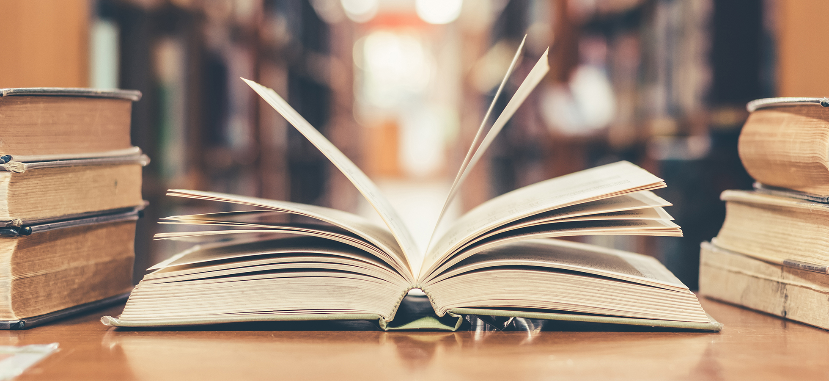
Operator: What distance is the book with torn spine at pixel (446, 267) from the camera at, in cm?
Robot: 39.2
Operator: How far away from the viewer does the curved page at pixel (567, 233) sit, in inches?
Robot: 15.4
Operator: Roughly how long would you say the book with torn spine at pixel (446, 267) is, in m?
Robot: 0.323
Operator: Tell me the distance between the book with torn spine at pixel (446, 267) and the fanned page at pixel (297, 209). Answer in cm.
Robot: 8.6
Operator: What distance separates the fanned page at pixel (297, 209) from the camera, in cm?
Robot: 38.2
